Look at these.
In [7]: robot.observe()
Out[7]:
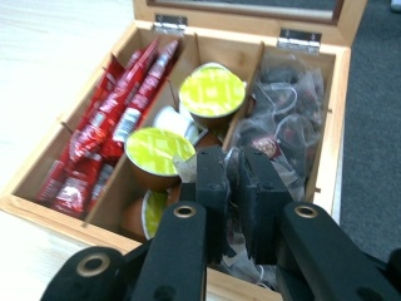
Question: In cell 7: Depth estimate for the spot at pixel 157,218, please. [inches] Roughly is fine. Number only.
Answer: 8

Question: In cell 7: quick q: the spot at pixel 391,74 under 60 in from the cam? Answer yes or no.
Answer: Yes.

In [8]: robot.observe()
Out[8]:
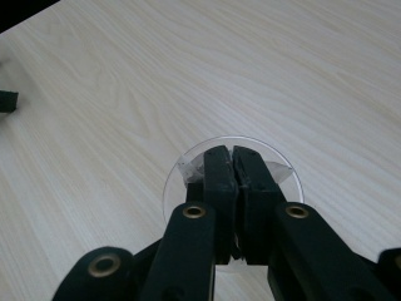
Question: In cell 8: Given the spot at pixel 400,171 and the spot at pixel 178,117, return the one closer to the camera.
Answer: spot at pixel 400,171

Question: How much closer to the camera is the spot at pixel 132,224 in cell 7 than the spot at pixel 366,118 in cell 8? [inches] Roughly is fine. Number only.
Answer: 2

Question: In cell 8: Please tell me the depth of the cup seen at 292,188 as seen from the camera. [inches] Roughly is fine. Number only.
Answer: 9

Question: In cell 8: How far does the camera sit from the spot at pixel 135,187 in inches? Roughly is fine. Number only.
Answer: 10

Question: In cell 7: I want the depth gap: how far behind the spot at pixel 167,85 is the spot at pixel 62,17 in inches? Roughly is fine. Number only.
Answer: 9

